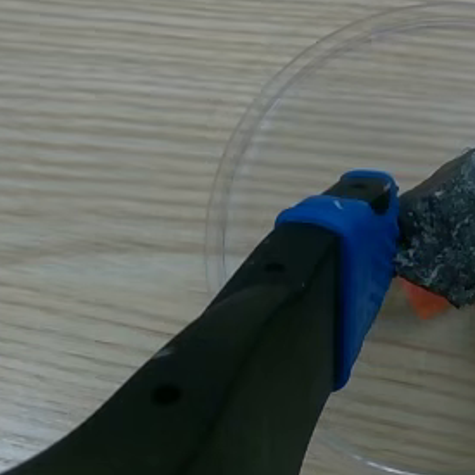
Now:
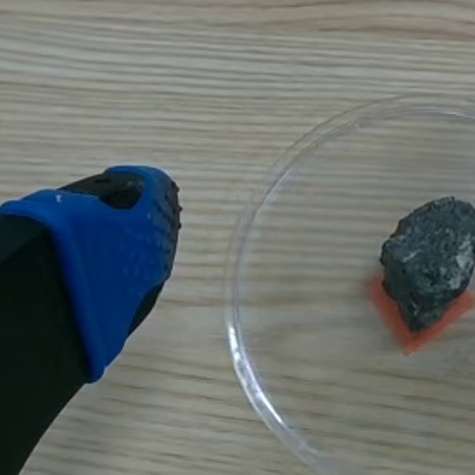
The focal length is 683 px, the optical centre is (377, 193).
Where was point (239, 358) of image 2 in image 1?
hidden
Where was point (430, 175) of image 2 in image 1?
[458, 106]
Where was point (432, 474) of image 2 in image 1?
[441, 460]
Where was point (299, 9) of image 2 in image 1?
out of view
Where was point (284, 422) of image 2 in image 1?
hidden
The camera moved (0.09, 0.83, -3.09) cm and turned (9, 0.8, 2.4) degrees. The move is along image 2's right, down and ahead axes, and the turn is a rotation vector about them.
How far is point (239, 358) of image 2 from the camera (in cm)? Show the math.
In image 1: hidden, so can't triangulate
Estimated depth ≈ 16.6 cm
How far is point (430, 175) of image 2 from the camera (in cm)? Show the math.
In image 1: (458, 106)
Lens distortion: small
Corrected for the turn = (458, 106) rotated by (-9, -0.8, -2.4) degrees = (446, 211)
Disparity in y = 211 - 175 = 36 px
Pixels from centre = 211 - 193 = 18 px
Depth = (focal length · move down - pixels from centre · move ahead) / disparity = (683 · 0.83 - 18 · (-3.09)) / 36 = (566.89 - (-55.62)) / 36 = 622.51 / 36 = 17.3 cm
